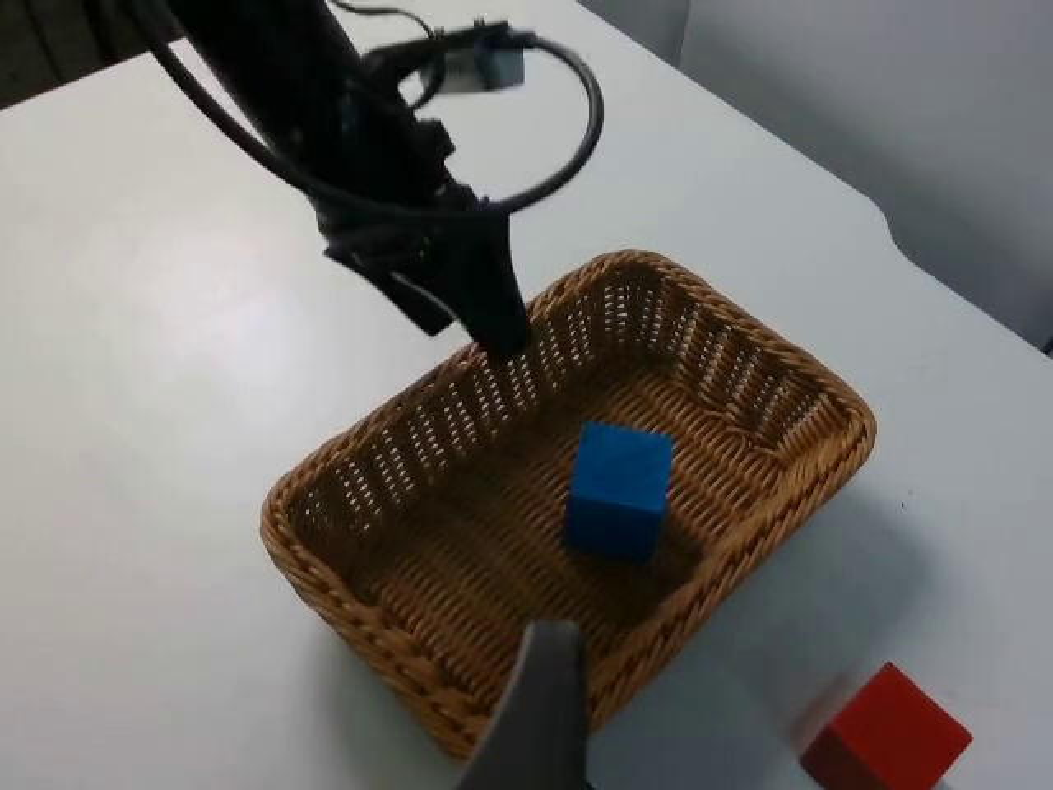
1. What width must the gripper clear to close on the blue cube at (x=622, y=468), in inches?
1.9 in
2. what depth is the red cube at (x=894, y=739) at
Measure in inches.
Approximately 18.0 in.
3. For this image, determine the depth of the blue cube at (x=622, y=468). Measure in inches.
It's 20.5 in away.
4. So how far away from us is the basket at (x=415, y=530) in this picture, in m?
Looks like 0.557 m.
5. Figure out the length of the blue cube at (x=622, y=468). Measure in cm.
Probably 7.0 cm.
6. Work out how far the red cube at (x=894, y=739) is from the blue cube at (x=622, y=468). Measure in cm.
They're about 17.8 cm apart.
